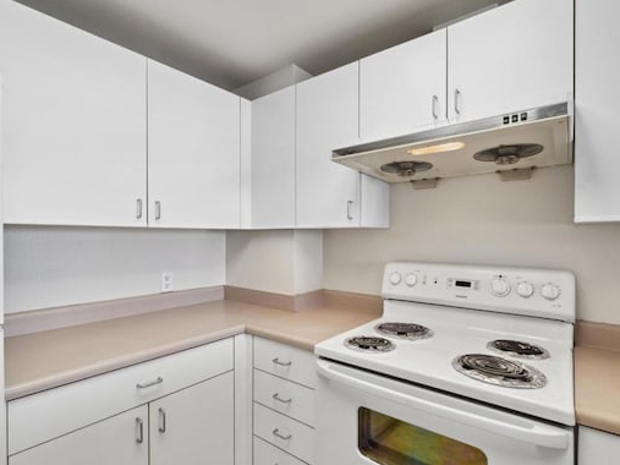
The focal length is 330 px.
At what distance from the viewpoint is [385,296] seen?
65.9 inches

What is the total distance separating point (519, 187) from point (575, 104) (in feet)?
1.50

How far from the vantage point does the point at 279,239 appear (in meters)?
2.00

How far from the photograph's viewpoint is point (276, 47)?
70.1 inches

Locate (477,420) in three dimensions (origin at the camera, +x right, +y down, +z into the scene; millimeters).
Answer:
(457, 511, 878)

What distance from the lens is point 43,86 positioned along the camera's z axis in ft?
4.13

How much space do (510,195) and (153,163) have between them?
1633 mm

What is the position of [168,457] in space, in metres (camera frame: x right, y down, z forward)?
(-0.56, 0.88, 1.31)

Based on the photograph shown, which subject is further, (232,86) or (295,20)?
(232,86)

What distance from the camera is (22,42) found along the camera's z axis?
1.21 metres

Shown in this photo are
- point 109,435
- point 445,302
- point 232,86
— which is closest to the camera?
point 109,435

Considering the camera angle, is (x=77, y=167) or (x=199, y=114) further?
(x=199, y=114)

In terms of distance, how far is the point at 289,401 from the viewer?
1419 millimetres

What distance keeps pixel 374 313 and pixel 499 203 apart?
844 millimetres

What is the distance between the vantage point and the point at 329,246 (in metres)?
2.08

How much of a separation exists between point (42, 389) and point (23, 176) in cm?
74

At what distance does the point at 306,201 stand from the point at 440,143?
778mm

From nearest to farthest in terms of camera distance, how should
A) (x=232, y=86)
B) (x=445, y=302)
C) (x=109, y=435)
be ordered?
(x=109, y=435) → (x=445, y=302) → (x=232, y=86)

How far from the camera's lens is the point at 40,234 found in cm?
158

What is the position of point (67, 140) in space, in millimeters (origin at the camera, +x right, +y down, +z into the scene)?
(-935, -357, 1314)

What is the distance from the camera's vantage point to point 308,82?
1.71m

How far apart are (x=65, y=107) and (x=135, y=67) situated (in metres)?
0.35

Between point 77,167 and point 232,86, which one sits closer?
point 77,167
